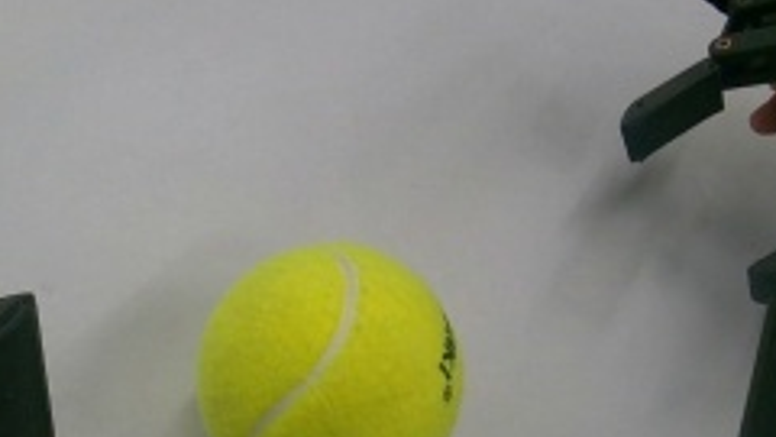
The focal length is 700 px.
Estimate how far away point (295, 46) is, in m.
0.284
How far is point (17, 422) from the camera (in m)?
0.087
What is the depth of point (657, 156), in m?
0.326
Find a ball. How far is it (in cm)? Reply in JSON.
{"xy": [331, 383], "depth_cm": 14.7}
